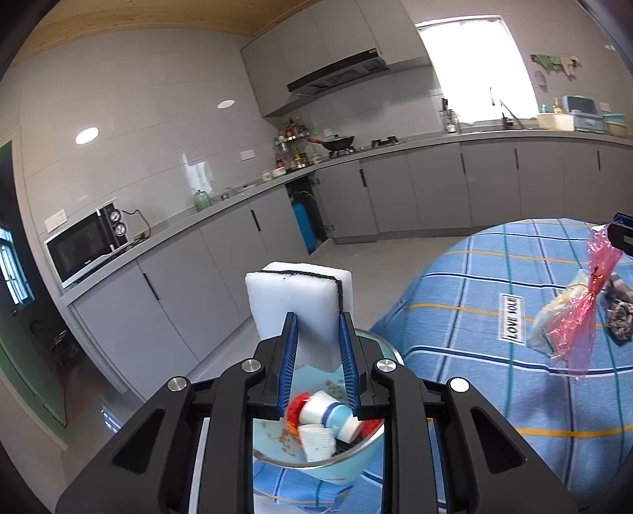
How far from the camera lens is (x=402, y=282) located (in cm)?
147.1

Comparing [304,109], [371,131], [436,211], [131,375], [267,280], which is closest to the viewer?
[267,280]

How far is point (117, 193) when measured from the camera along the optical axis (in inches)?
47.59

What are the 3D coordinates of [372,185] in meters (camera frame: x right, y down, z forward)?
(0.456, -0.611, 1.909)

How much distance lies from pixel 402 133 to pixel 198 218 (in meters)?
1.961

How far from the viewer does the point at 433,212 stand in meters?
1.761

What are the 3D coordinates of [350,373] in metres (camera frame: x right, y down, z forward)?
(0.011, 0.039, 0.077)

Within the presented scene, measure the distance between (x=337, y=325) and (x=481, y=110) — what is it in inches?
97.99

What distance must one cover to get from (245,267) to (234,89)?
6.368ft

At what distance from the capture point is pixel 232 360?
1247 mm

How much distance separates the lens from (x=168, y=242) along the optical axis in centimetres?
106.2

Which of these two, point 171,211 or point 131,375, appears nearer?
point 131,375

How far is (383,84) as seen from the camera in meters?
1.879

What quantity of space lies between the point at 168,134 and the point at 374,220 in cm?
189.6

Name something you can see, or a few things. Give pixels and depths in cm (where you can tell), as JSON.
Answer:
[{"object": "pale green bag", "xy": [554, 316]}, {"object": "blue checked table", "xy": [474, 308], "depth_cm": 27.5}, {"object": "light-blue trash bin", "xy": [336, 466], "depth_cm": 17.6}, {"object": "white foam block", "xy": [298, 300], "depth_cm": 11.9}, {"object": "pink plastic wrapper", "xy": [585, 316]}]

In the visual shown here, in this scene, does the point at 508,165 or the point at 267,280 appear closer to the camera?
the point at 267,280

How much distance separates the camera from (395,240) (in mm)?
2056

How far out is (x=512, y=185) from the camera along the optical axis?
130.5 centimetres
